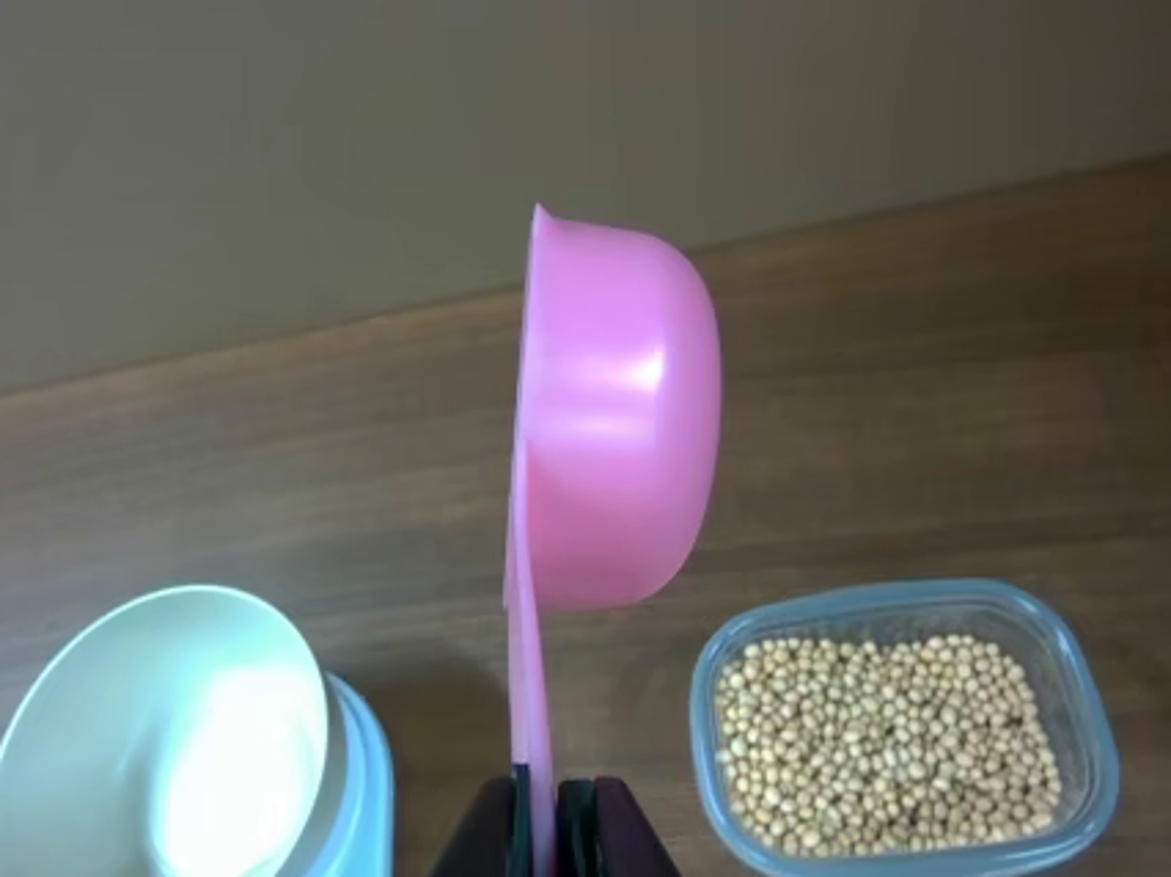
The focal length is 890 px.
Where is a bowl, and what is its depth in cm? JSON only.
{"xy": [886, 614], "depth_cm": 39.2}
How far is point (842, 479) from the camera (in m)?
0.50
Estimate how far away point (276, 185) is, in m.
0.54
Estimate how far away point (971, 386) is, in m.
0.51
